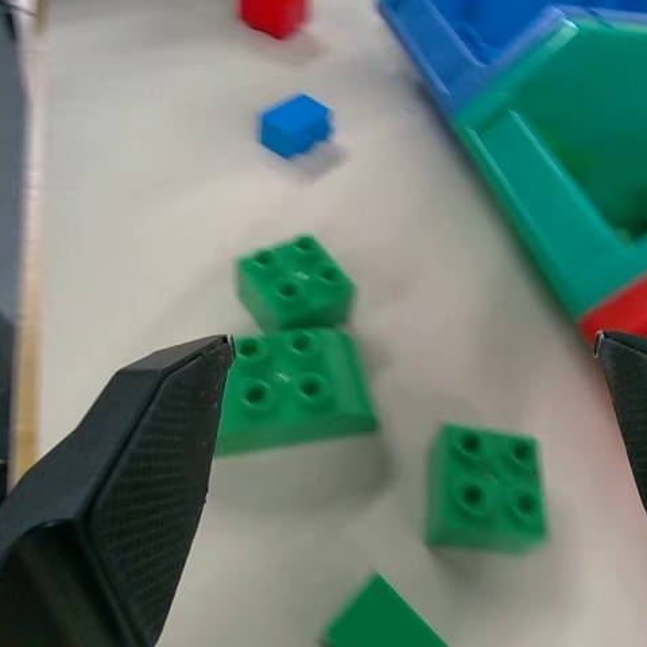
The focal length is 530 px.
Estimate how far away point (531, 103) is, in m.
0.251
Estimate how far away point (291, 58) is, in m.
0.333
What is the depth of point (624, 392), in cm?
9.5
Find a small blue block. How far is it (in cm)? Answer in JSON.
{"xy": [297, 121], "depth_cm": 25.9}
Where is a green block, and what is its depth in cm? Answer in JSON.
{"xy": [485, 499], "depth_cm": 15.8}
